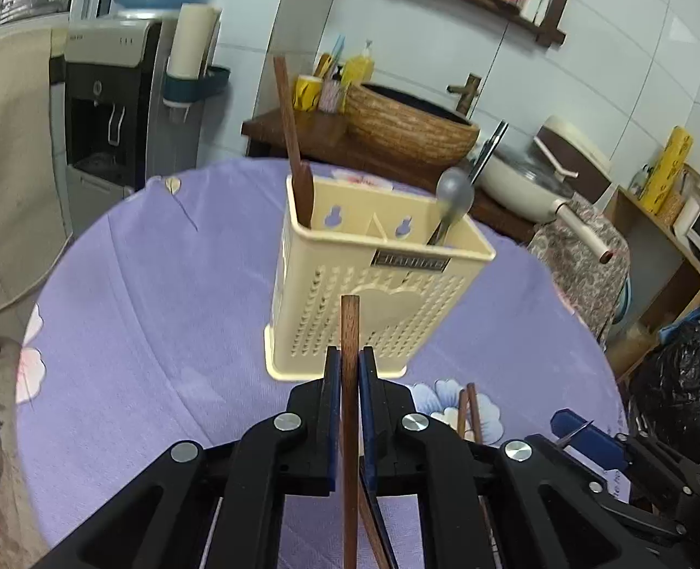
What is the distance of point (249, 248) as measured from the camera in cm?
38.4

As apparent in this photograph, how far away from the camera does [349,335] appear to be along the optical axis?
0.422 ft

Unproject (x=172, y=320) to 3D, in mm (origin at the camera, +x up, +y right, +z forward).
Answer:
(-35, -164, 279)

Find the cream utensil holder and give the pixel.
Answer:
(375, 293)

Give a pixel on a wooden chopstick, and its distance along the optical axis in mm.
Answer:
[349,331], 130 mm

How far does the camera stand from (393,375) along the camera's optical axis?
310 mm

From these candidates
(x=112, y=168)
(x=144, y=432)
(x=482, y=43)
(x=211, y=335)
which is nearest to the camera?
(x=144, y=432)

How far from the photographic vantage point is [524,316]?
437mm

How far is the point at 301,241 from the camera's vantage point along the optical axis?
0.581 feet

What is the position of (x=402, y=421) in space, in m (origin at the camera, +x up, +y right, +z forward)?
(-0.036, 0.014, 0.081)

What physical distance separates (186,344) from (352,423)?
0.682ft

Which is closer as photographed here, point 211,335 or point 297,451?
point 297,451

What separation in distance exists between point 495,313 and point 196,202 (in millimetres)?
436

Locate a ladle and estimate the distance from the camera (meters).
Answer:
(453, 190), 0.243 meters

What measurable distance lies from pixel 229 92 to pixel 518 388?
92.0cm

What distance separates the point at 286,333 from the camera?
0.777 feet

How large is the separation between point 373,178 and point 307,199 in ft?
1.533

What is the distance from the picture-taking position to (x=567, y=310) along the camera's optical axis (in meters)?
0.482

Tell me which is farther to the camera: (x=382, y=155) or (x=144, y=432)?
(x=382, y=155)

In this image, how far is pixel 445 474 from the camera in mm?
62
